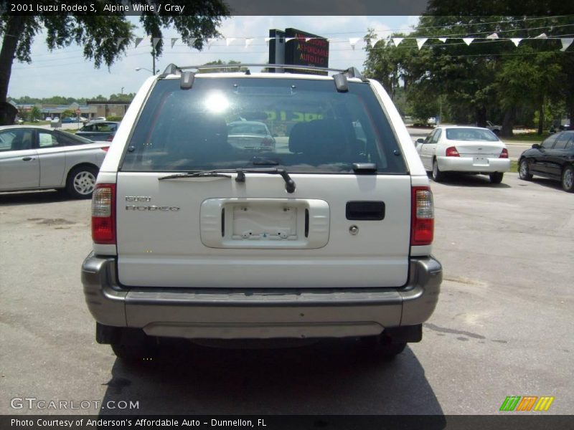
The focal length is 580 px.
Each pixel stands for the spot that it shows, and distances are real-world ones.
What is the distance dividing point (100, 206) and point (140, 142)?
440 millimetres

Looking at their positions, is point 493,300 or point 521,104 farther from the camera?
point 521,104

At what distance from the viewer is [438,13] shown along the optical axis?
5056cm

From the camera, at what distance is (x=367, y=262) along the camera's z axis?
3.20 meters

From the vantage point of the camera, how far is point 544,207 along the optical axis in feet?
37.1

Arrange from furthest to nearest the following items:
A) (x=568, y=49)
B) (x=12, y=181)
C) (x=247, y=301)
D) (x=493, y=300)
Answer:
(x=568, y=49), (x=12, y=181), (x=493, y=300), (x=247, y=301)

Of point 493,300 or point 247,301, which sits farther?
point 493,300

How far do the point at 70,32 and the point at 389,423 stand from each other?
82.9ft

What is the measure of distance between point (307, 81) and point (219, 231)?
1.22 meters

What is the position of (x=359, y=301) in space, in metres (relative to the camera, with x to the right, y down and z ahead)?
(0.38, 0.46, 3.06)

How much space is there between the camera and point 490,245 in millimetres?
7965

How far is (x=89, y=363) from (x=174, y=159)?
1.70 meters

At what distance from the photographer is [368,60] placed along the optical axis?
183ft

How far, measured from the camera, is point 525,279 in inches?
250

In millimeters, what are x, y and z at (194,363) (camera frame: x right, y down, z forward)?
(-654, 1048, 4078)

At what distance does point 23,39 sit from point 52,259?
21843mm

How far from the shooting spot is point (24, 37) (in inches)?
989

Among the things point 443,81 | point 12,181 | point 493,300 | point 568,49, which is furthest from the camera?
point 443,81

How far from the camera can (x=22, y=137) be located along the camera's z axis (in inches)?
418

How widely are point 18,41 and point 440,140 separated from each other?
60.5 feet

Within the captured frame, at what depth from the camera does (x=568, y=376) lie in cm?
392

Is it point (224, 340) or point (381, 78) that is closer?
point (224, 340)

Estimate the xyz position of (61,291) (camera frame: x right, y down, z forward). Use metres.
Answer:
(-2.19, 0.74, 5.61)
